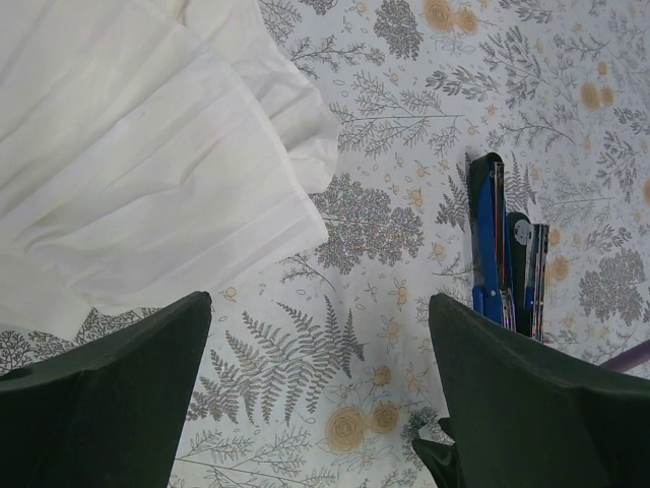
* **depth reading for the cover @ x=320, y=408 (m):** 0.34
* **closer to camera (the point at x=168, y=240 vs the point at x=146, y=434):** point at x=146, y=434
* **the point at x=19, y=276 camera range (m):** 0.23
* **Euclidean distance the point at x=506, y=123 to the point at x=168, y=240 (m):** 0.39
